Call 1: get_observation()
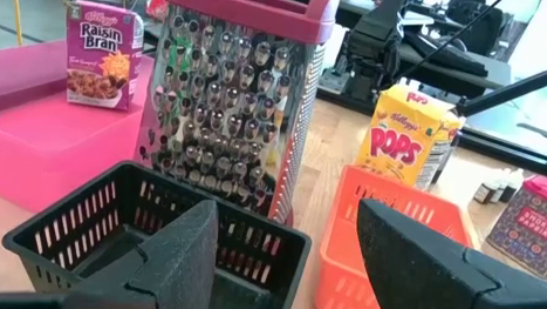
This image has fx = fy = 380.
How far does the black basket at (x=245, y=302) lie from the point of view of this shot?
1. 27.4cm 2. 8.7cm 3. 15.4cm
1

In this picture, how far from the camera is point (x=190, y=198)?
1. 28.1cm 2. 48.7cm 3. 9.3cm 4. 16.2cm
1

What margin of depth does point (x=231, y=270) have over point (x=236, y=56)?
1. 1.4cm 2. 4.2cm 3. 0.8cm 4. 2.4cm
2

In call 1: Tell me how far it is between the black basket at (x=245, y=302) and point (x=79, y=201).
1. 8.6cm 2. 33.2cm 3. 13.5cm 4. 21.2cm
3

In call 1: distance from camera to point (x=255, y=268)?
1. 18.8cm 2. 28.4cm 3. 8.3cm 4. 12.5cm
2

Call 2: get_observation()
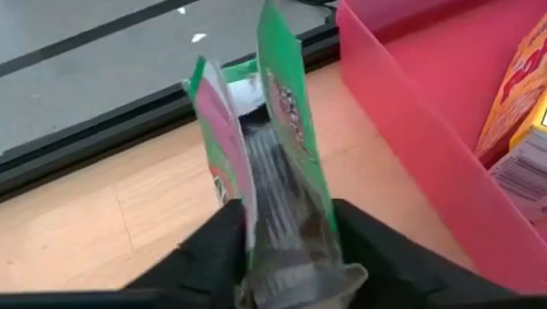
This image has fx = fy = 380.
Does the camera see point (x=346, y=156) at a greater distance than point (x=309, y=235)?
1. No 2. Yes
2

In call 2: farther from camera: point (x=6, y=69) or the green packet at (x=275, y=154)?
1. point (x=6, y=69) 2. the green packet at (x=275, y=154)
1

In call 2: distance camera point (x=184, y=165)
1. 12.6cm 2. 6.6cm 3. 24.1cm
3

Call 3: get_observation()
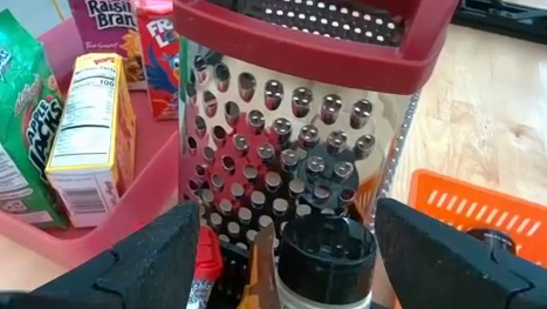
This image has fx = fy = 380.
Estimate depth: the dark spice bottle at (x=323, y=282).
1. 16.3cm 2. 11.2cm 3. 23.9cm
1

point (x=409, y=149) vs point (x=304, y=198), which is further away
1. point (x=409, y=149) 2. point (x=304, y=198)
1

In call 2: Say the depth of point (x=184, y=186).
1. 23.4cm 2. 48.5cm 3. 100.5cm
1

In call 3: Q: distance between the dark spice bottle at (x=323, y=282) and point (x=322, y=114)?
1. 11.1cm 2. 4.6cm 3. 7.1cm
3

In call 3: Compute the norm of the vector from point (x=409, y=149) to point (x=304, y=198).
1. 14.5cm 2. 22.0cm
2

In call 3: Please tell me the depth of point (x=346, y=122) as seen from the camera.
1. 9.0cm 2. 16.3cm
2

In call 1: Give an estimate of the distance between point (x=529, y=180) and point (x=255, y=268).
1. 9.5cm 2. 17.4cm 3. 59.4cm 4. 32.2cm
4

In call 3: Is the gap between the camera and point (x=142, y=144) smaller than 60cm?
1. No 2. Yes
2

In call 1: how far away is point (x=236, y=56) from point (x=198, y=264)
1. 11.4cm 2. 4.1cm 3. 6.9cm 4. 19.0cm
4

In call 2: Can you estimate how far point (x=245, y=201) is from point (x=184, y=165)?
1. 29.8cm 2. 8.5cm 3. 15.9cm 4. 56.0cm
3

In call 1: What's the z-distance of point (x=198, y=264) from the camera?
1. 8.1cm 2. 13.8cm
1

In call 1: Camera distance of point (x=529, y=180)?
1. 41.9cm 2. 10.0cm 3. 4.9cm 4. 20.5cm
1

